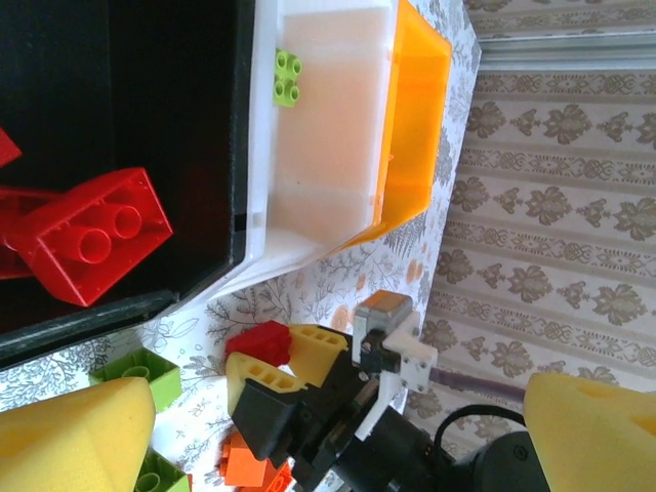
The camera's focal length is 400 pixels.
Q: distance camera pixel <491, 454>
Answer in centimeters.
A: 18.4 cm
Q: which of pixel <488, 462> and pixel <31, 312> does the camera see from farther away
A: pixel <488, 462>
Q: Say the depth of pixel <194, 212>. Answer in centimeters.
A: 16.7 cm
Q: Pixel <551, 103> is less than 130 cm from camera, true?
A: yes
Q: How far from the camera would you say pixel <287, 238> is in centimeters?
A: 27.4 cm
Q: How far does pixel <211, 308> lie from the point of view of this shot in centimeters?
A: 26.7 cm
